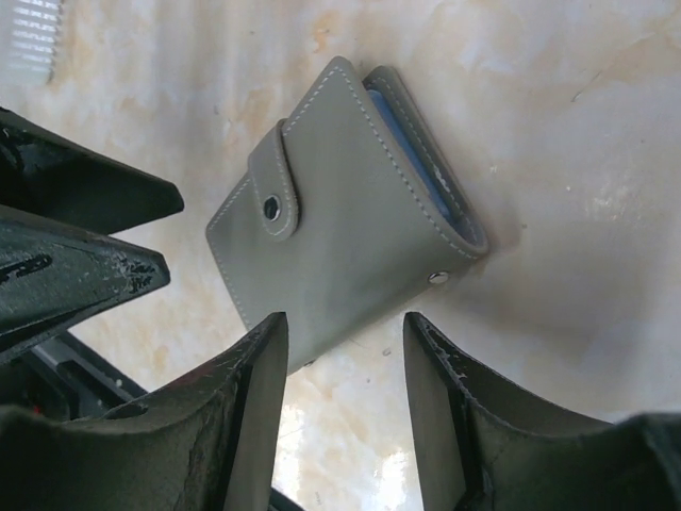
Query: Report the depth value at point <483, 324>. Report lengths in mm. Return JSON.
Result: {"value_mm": 145}
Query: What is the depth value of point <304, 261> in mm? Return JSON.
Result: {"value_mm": 167}
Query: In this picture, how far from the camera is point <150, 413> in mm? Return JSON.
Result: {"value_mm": 71}
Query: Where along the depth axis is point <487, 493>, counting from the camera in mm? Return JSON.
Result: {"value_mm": 56}
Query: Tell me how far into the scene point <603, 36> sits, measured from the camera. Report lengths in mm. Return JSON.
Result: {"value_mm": 115}
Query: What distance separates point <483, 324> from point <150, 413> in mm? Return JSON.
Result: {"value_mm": 105}
